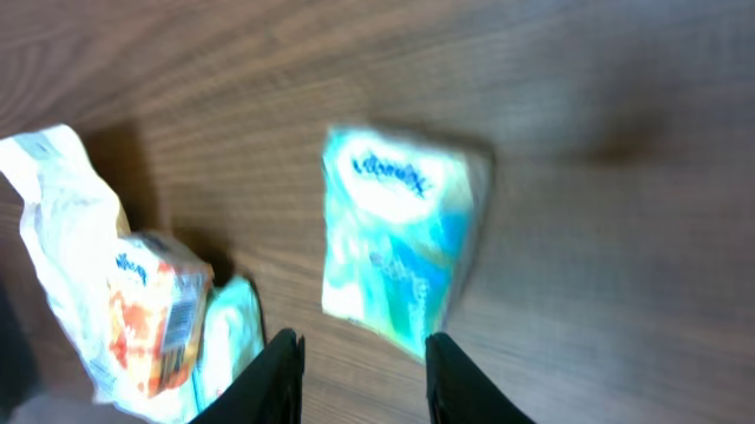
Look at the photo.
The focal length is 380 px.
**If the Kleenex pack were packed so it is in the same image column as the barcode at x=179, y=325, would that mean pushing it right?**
No

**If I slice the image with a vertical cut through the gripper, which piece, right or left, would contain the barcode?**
Left

